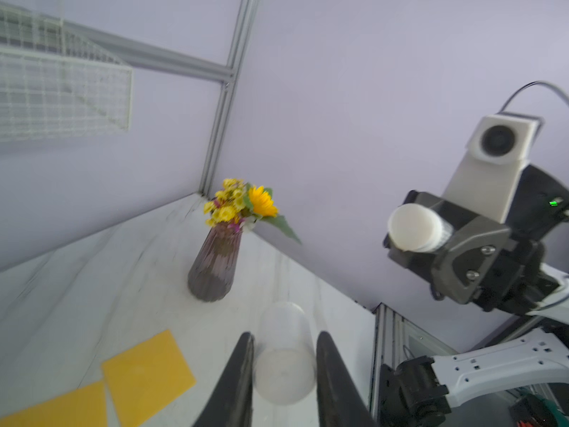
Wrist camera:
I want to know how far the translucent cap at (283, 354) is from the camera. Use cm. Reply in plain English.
Looking through the camera, the translucent cap at (283, 354) is about 8.1 cm away.
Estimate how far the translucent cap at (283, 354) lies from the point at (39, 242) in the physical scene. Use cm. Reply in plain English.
The real-world distance between the point at (39, 242) and the translucent cap at (283, 354) is approximately 64.7 cm.
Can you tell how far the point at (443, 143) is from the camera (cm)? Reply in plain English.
The point at (443, 143) has a depth from the camera of 57.3 cm.
